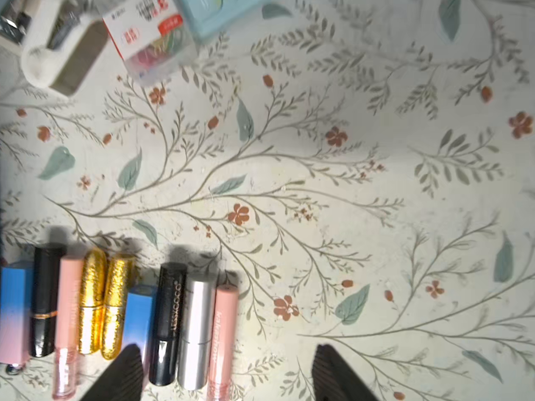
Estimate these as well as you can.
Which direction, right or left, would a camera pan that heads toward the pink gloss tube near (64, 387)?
left
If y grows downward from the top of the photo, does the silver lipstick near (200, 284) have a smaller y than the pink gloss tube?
yes
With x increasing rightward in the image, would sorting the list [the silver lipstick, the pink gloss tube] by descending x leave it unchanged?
yes
